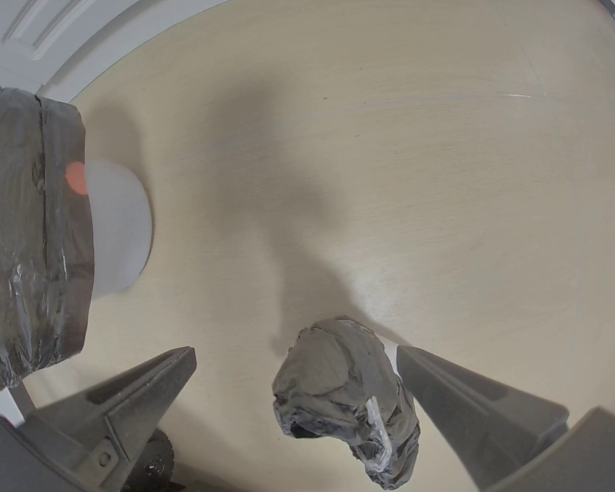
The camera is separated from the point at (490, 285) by 219 mm.
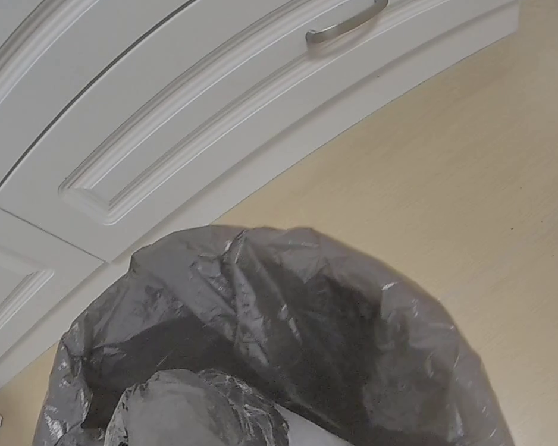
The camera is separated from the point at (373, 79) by 420 mm.
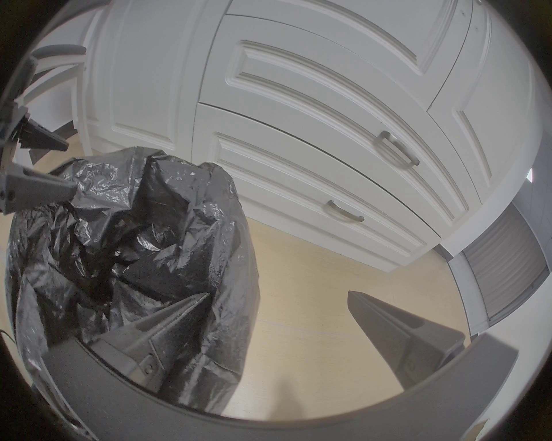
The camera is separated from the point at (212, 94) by 217 mm.
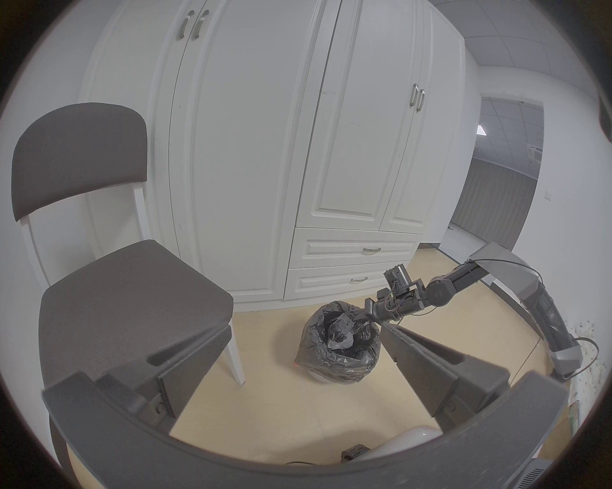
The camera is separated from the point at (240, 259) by 573 mm.
